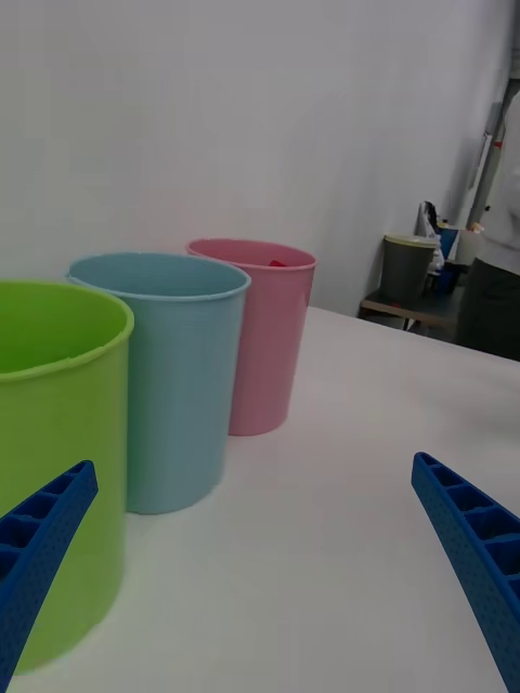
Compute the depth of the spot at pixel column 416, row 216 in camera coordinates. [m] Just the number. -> 2.228
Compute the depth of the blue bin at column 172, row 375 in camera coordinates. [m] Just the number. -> 0.354
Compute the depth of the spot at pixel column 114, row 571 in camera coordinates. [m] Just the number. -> 0.320
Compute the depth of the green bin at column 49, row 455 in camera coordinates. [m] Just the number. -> 0.227
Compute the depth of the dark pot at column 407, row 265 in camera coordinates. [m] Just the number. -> 1.671
